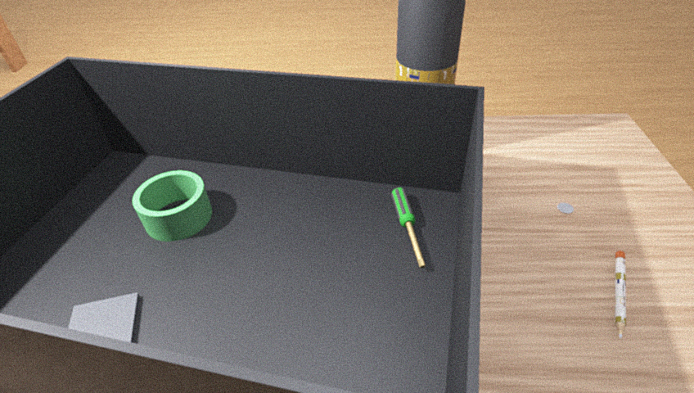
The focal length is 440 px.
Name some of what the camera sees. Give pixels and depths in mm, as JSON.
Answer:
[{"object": "pen", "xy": [620, 292], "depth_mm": 489}, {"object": "screwdriver", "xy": [407, 219], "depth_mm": 573}]

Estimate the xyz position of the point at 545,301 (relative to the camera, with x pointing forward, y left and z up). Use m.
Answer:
(0.496, -0.226, -0.120)

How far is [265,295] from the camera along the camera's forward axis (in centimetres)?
51.5

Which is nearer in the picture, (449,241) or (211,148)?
(449,241)

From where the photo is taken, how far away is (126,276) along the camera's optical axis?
0.546m

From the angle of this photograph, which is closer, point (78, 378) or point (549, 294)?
point (78, 378)

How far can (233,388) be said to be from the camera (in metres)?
0.283

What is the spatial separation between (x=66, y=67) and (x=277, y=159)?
1.098 ft

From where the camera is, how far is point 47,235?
606 mm

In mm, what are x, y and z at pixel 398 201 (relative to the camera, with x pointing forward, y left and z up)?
(598, -71, -6)

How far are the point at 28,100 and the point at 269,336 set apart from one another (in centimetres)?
46.3

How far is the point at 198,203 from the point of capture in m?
0.581

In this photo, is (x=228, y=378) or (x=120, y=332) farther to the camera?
(x=120, y=332)

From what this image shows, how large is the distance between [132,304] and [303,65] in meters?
2.457

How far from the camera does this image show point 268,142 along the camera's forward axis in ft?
2.155

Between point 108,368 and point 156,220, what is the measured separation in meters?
0.274

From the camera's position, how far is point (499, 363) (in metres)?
0.445

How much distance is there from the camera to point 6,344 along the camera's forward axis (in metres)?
0.334
